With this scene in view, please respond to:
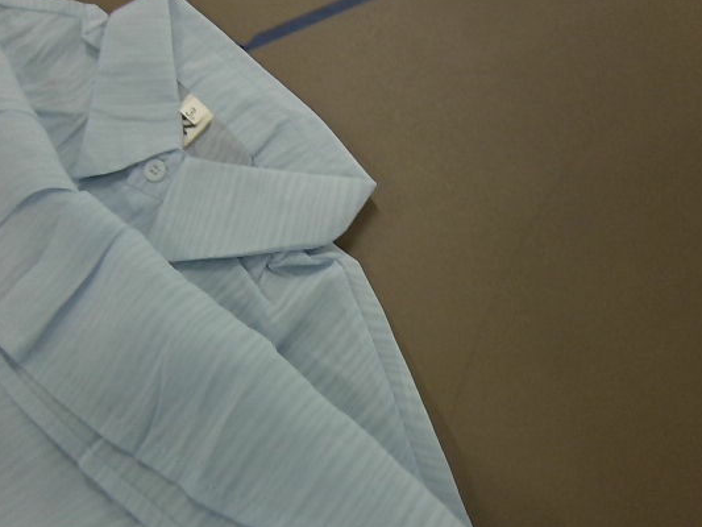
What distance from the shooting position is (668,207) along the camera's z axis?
0.941 ft

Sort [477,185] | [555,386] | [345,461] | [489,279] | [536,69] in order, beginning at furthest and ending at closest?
[536,69] > [477,185] > [489,279] > [555,386] > [345,461]

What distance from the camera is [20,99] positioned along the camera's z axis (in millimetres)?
356

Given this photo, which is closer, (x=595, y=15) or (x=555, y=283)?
(x=555, y=283)

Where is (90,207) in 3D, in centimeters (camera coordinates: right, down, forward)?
(-13.6, -2.9, 32.0)

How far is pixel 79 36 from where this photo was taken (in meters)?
0.383

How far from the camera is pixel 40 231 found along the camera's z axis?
1.049ft

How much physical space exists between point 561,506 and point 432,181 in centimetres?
16.1

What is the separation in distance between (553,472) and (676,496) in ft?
0.154

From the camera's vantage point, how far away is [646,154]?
29.9cm

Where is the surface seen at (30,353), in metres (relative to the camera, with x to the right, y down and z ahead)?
(-0.153, 0.043, 0.290)

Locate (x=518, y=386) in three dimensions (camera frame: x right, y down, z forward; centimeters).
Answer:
(7.2, 5.3, 26.3)

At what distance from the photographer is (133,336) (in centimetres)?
27.9

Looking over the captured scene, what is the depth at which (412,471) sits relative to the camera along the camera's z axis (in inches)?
9.91

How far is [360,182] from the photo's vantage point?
30.7cm

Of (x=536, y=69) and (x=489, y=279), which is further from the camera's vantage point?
(x=536, y=69)

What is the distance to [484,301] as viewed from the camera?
0.919 ft

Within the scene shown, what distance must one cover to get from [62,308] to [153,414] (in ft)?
0.254

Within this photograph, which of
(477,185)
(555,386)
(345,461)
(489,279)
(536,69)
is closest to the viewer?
(345,461)

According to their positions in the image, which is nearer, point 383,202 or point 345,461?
point 345,461

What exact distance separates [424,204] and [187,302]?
124mm

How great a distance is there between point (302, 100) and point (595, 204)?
0.165 meters

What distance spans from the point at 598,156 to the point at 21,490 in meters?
0.311
